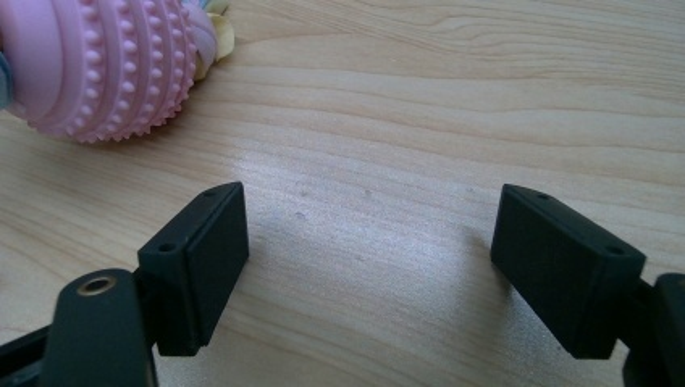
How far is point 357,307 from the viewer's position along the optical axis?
0.095 meters

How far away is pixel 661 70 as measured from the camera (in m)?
0.137

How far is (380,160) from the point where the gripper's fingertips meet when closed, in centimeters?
1.9

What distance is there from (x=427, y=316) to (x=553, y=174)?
0.210 feet

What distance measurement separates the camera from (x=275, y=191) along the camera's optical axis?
0.112 metres

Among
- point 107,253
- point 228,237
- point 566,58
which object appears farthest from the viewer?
point 566,58

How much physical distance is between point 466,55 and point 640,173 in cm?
7.3

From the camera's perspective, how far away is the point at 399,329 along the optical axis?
9.2 cm

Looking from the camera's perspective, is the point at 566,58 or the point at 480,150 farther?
the point at 566,58

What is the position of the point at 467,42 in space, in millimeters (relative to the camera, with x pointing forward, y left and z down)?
(144, -52, -62)

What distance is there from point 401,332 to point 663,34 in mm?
167

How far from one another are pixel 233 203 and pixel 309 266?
0.100ft

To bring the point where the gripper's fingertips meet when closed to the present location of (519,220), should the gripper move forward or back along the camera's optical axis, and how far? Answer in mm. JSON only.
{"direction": "back", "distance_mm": 33}

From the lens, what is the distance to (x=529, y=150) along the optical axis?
0.390 feet

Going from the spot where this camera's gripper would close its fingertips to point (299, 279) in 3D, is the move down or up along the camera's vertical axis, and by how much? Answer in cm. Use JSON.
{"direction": "down", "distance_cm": 1.8}

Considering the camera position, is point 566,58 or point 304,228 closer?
point 304,228

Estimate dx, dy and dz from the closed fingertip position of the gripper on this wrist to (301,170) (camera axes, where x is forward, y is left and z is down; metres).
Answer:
(0.003, 0.022, -0.014)

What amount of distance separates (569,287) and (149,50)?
4.44 inches

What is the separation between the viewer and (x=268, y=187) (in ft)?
0.369

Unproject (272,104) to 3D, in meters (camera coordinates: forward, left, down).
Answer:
(0.129, 0.026, -0.033)

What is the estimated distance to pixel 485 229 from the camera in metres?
0.105

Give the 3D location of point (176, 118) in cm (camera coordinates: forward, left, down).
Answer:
(12.6, 5.9, -2.7)

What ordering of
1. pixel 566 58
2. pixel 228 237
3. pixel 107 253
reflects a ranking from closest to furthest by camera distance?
1. pixel 228 237
2. pixel 107 253
3. pixel 566 58

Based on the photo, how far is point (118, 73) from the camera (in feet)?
0.292

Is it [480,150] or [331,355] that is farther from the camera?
[480,150]

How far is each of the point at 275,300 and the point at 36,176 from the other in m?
0.092

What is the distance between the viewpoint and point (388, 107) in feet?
0.420
